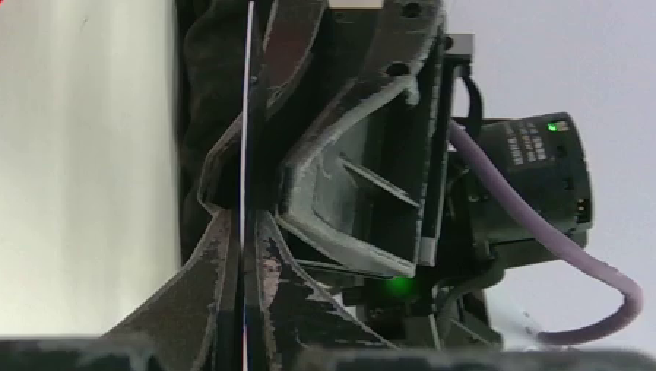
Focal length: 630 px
- Please tell me whether the spot at (528, 358) or the spot at (576, 108) is farther from the camera.
- The spot at (576, 108).
- does the spot at (342, 83) exceed 8.9 centimetres in distance from the camera
Return a boolean.
- True
- i need the depth for the spot at (57, 129)
- 39.2 centimetres.
- Of the two, the spot at (197, 352) and the spot at (497, 162), which is closest to the camera?
- The spot at (197, 352).
- The spot at (493, 326): more than 20 centimetres from the lens or not? Return a boolean.
- True
